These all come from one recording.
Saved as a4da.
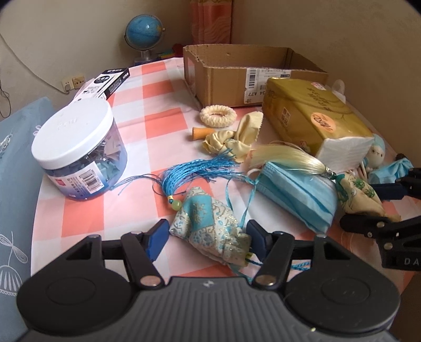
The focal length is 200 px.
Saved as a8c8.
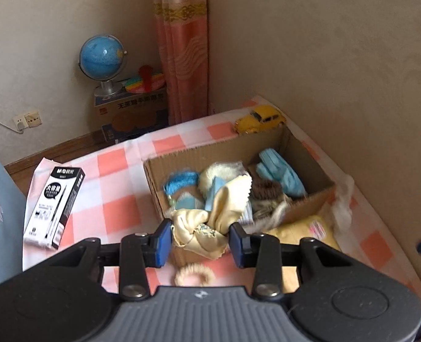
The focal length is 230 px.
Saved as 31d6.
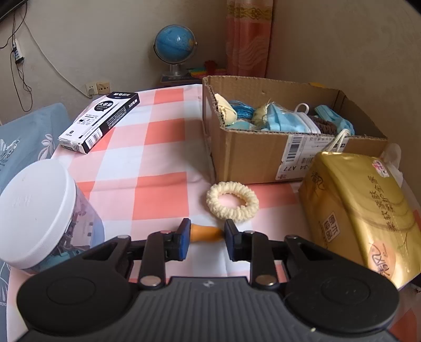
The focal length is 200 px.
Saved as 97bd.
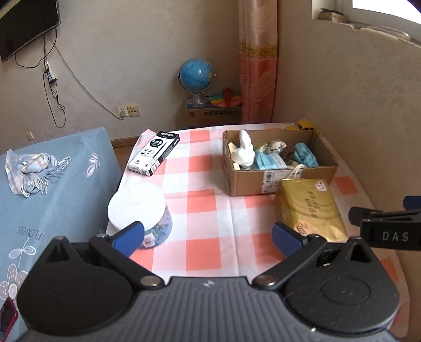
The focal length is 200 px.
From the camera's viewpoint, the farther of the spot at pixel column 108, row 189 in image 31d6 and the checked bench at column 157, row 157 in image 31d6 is the checked bench at column 157, row 157 in image 31d6.
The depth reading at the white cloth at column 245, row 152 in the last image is 39 centimetres.
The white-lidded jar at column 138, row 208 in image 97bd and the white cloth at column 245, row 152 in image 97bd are 23 centimetres apart.
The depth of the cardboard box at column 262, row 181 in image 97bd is 35 centimetres.
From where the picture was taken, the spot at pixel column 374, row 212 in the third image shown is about 11 centimetres away.
